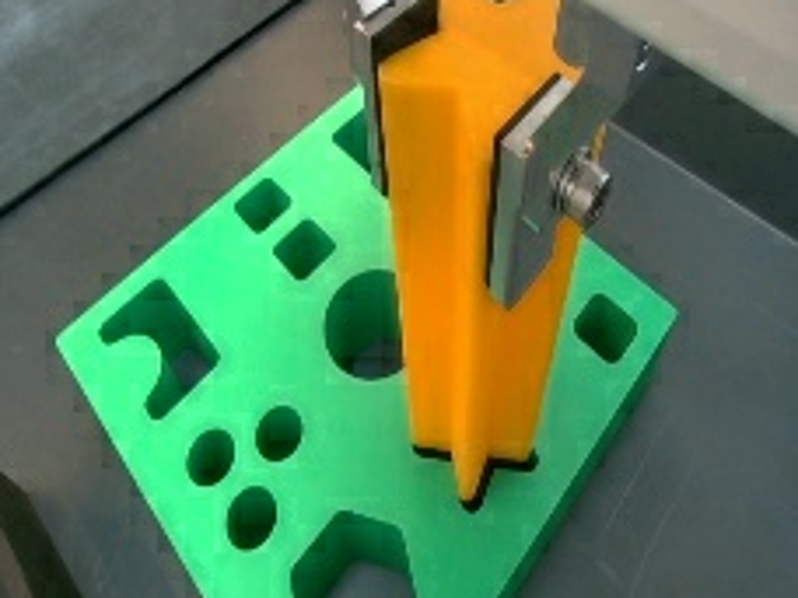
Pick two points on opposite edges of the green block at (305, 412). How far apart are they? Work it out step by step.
Physical size ≈ 23.6 cm
Opposite edges: (116, 290), (531, 558)
Size in pixels = √((531 - 116)² + (558 - 290)²) = 494 px
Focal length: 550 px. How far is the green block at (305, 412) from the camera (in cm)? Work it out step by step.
Distance from the camera = focal length × physical size / size in pixels = 550 × 23.6 / 494 = 26.3 cm
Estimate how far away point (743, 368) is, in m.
0.320
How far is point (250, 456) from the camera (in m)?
0.248
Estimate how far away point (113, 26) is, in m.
0.424
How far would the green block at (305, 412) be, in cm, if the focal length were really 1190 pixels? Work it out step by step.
Distance from the camera = focal length × physical size / size in pixels = 1190 × 23.6 / 494 = 56.9 cm
